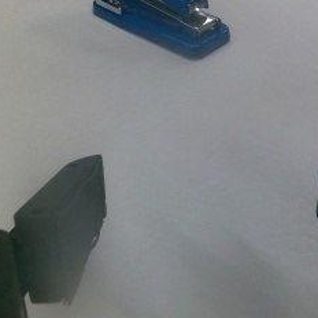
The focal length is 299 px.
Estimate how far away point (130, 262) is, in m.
0.130
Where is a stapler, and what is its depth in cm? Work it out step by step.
Pixel: (161, 20)
Opposite edges: (112, 24), (223, 24)
Size in pixels = 223 − 112 = 111 px
Real size ≈ 9.7 cm
Distance from the camera = focal length × real size / size in pixels = 299 × 9.7 / 111 = 26.1 cm
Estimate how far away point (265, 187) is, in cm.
15.4
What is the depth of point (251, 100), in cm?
19.8
